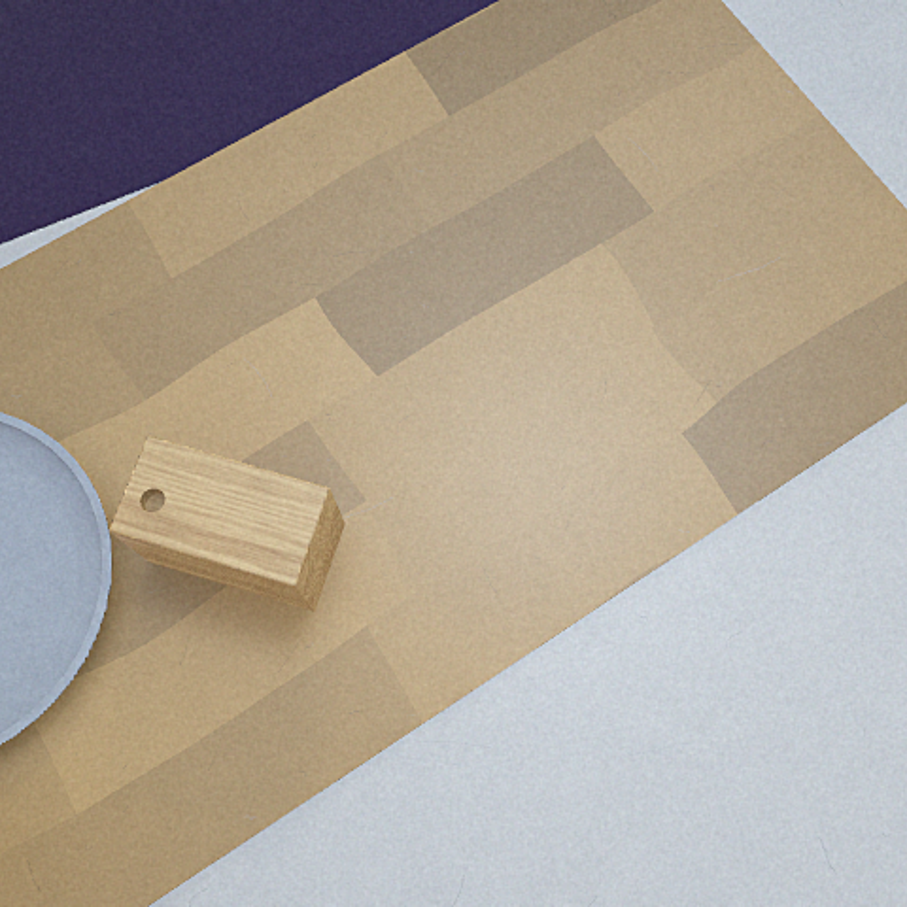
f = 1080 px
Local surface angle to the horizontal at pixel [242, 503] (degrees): 0
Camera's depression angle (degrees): 72
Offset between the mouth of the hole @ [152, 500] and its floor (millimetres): 6
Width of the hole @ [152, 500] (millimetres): 8
